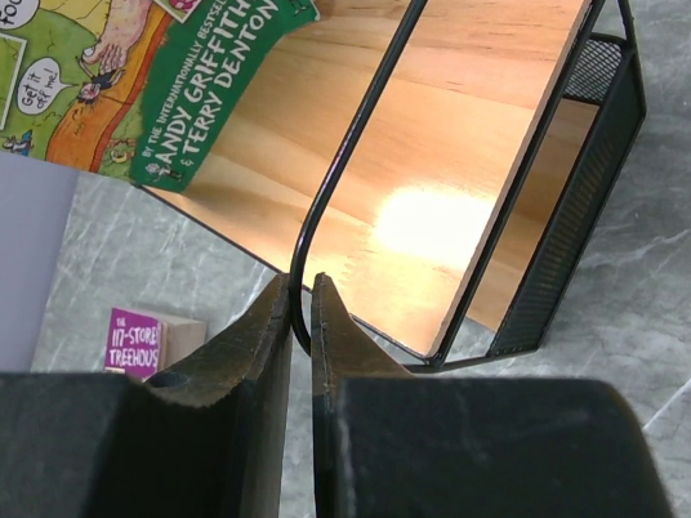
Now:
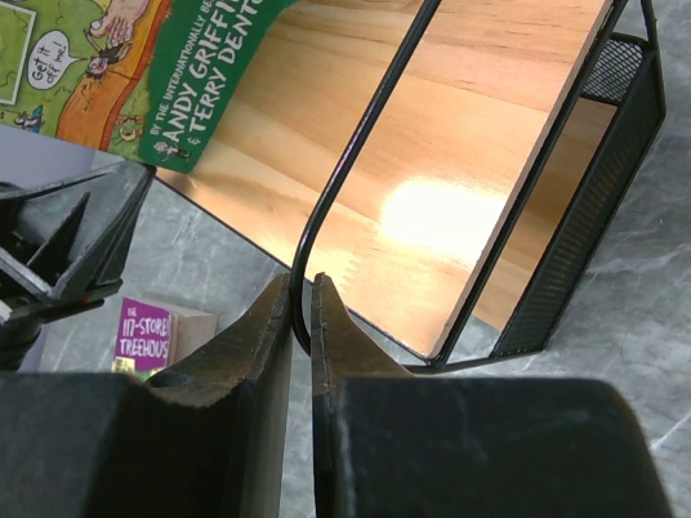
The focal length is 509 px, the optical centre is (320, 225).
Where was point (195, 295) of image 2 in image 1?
[184, 303]
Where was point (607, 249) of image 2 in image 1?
[586, 244]
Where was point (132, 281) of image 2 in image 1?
[120, 291]
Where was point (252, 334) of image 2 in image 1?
on the gripper
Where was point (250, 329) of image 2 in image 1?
on the gripper
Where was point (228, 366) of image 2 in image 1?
on the gripper
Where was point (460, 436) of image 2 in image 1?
on the gripper
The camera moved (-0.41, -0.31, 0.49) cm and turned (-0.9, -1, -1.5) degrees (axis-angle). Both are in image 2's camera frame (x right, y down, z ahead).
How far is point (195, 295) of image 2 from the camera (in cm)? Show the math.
In image 1: (184, 303)
Lens distortion: small
Corrected for the turn = (184, 303) rotated by (0.9, 1, 1.5) degrees = (192, 291)
Parallax in y = 291 - 295 = -4 px, too small to triangulate
Depth: about 51.6 cm
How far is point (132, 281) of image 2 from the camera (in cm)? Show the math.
In image 1: (120, 291)
Lens distortion: small
Corrected for the turn = (120, 291) rotated by (0.9, 1, 1.5) degrees = (129, 277)
Parallax in y = 277 - 281 = -4 px, too small to triangulate
Depth: about 58.6 cm
